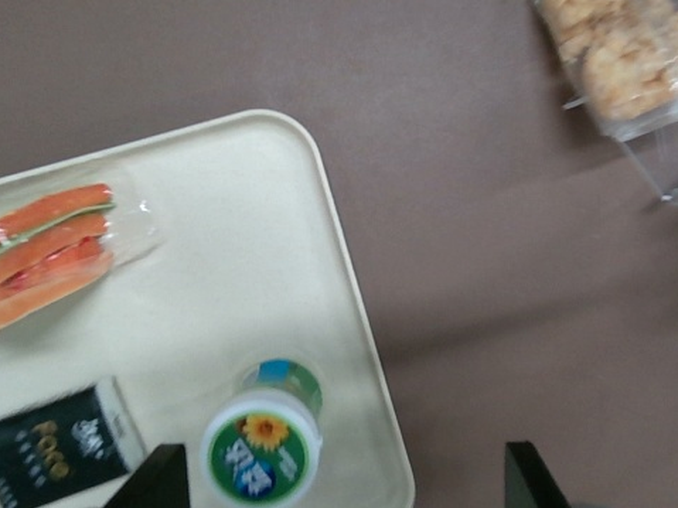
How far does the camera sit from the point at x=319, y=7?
The depth is 0.32 meters.
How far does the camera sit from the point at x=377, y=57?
The depth is 0.32 meters.
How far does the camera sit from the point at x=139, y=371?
The depth is 0.33 meters.
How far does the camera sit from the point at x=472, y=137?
The depth is 0.32 meters.
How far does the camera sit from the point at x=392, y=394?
The depth is 0.33 meters.
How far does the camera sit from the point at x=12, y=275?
The depth is 0.26 meters.
